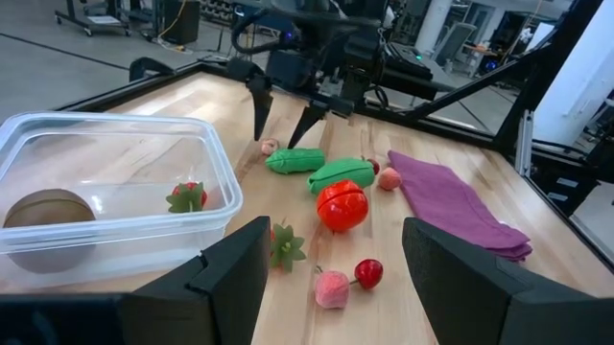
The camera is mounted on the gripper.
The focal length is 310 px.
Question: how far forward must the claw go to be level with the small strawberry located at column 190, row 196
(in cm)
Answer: 16

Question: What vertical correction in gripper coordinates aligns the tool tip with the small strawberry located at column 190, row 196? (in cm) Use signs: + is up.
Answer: -6

